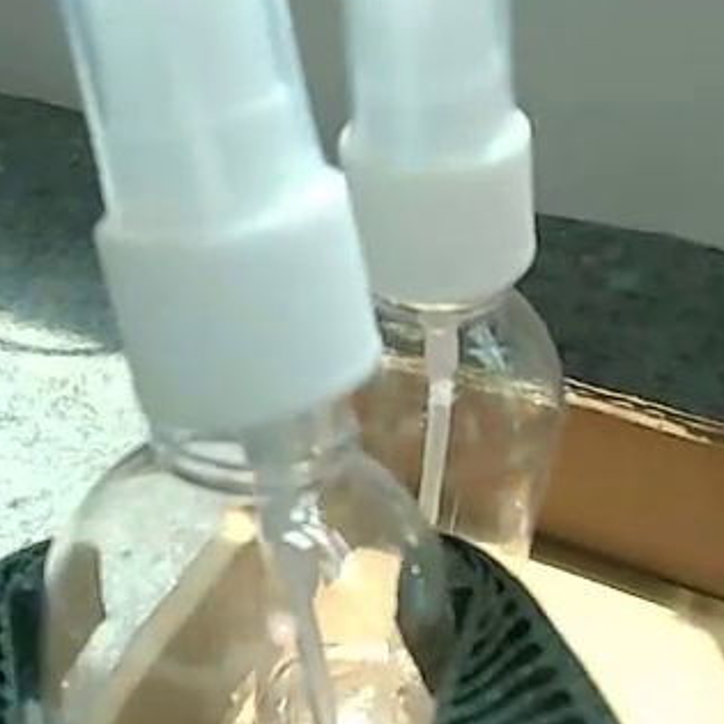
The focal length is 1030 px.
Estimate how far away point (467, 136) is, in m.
0.110
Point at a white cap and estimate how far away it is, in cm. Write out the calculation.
Pixel: (433, 145)
Endpoints: (352, 101), (513, 93)
Apparent span = √((513 − 352)² + (101 − 93)²) = 161 px
Physical span ≈ 1.7 cm
Distance from the camera = focal length × physical span ÷ apparent span = 1030 × 1.7 ÷ 161 = 10.9 cm
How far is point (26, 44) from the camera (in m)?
0.398
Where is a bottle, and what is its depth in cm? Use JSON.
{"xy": [460, 410], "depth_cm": 13.5}
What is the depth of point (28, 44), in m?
0.398
